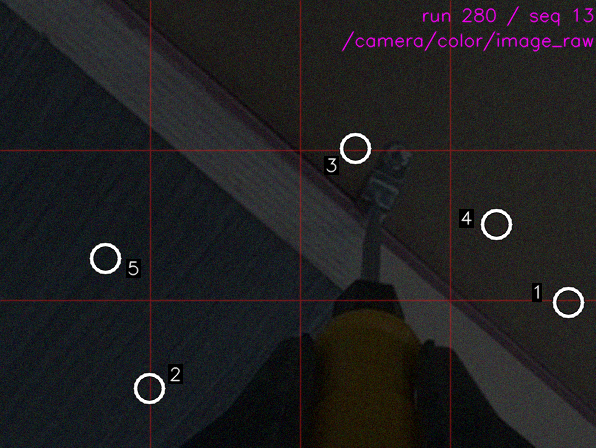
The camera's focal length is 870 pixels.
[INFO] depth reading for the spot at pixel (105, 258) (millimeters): 235
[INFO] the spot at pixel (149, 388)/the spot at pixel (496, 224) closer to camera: spot at pixel (496, 224)
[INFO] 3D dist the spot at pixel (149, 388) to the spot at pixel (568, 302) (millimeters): 116
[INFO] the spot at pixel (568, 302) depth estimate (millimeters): 214
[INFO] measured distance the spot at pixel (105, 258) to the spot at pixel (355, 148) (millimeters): 74
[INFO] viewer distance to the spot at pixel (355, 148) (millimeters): 210
